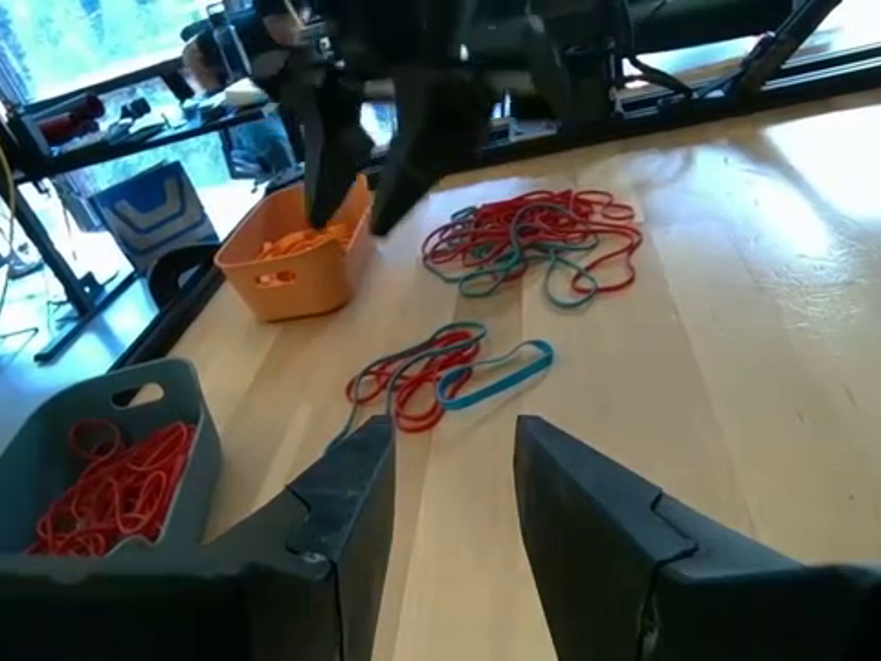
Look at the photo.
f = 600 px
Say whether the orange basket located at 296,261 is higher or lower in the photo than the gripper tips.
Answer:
higher
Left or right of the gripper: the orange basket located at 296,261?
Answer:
left
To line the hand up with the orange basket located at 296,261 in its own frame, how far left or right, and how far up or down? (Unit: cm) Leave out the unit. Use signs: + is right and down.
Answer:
(-9.1, 4.2)
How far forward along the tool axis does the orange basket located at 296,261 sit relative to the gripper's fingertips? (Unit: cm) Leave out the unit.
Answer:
33.3
